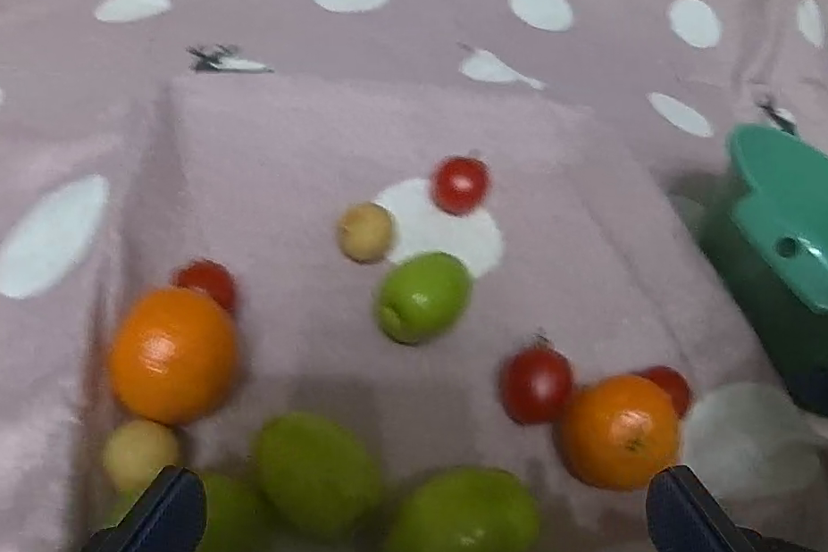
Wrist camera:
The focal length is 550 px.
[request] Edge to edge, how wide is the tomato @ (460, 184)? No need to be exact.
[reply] 31 mm
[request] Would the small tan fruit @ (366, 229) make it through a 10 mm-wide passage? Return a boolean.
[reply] False
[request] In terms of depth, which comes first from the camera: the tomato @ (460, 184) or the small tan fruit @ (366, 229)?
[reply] The small tan fruit
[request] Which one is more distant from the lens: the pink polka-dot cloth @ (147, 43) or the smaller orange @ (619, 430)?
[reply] The pink polka-dot cloth
